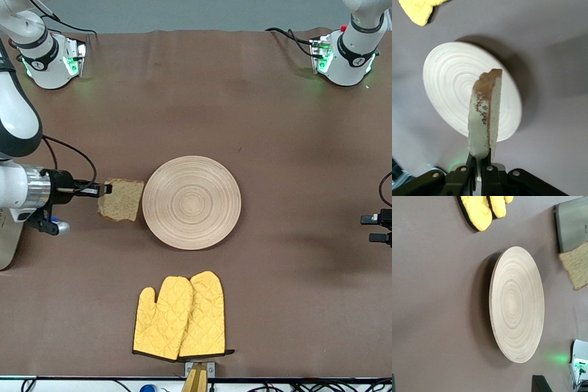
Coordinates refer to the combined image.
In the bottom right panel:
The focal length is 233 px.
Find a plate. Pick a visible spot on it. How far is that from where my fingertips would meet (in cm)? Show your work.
Where the fingertips would meet: pixel (463, 388), depth ≈ 16.4 cm
Plate: pixel (517, 304), depth ≈ 64.9 cm
Ahead = object depth − fingertip depth = 64.9 − 16.4 = 48.5 cm
Right of the fingertips ≈ 11.9 cm
Down from the fingertips ≈ -5.4 cm
Total distance = √(ahead² + right² + down²) = √(48.5² + 11.9² + (-5.4)²) = 50.2 cm
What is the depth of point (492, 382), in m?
0.560
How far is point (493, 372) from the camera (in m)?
0.564
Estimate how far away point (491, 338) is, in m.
0.566
